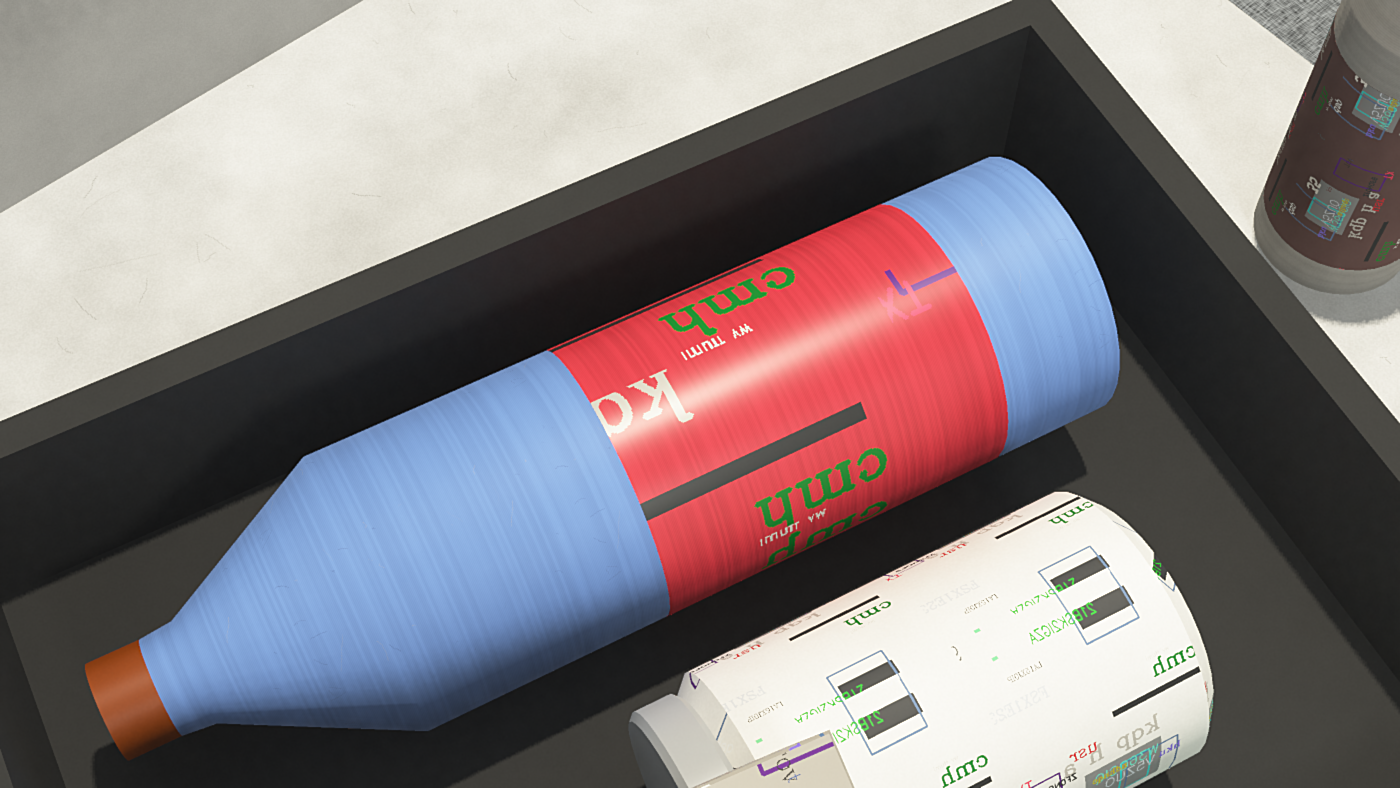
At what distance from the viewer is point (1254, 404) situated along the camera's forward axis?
58.0 cm

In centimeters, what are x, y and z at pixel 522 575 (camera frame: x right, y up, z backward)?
(-4.9, -5.0, -50.8)

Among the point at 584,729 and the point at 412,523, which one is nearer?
the point at 412,523

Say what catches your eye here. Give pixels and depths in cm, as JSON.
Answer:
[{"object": "bottle", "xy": [636, 469], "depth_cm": 51.5}]

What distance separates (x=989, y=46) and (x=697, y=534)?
201 mm

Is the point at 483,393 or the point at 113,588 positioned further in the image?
the point at 113,588

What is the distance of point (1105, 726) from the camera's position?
1.604 feet

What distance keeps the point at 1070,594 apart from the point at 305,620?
0.207 m

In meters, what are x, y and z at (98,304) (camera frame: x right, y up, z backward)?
(-0.211, 0.031, -0.649)

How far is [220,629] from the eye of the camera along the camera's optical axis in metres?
0.510

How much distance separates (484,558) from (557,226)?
0.120m

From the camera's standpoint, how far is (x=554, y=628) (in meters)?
0.519

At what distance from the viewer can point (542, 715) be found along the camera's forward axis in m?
0.566

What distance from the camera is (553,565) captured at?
51.0 cm

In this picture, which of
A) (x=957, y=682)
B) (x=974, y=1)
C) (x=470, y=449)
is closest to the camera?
(x=957, y=682)

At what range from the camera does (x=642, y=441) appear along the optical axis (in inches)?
20.35

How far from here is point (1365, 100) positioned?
22.35 inches
